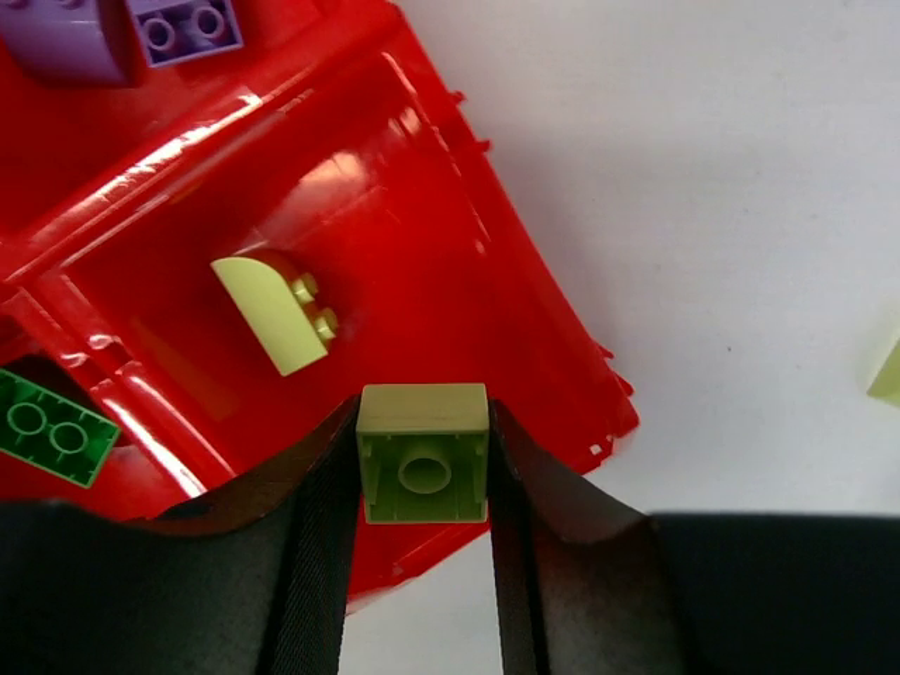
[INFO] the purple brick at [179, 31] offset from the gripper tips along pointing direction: 10.9 cm.
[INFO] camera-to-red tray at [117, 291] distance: 15.5 cm.
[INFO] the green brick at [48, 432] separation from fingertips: 16.2 cm.
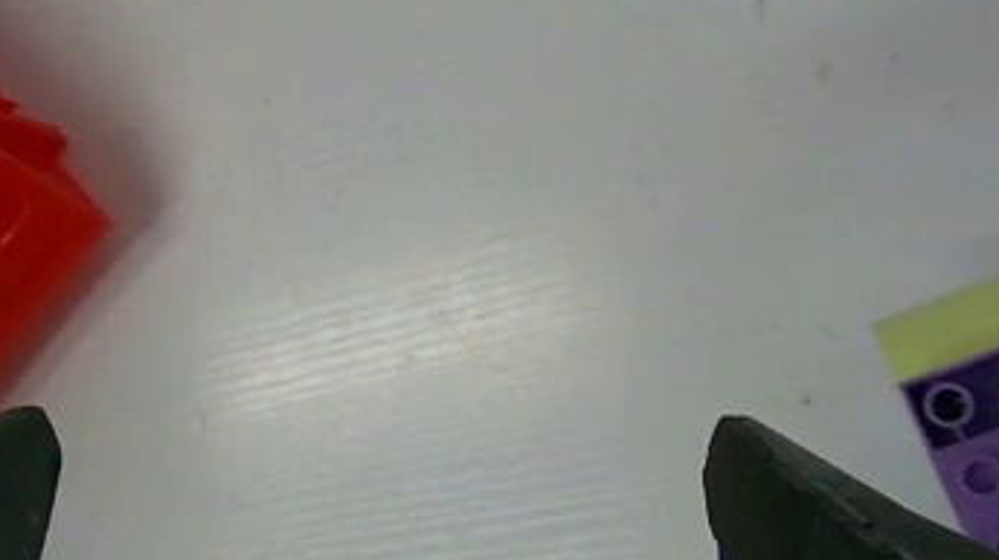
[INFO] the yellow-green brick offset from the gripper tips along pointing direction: 8.4 cm.
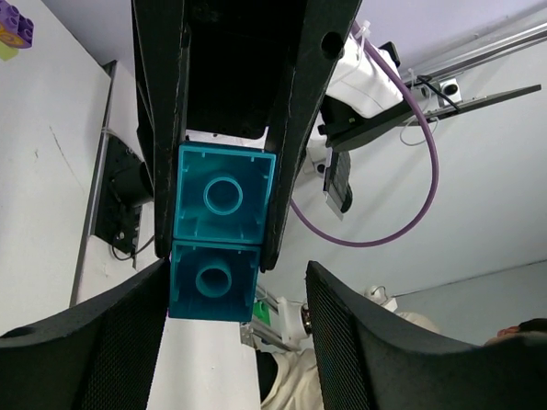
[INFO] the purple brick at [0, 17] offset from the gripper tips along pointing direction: 28.0 cm.
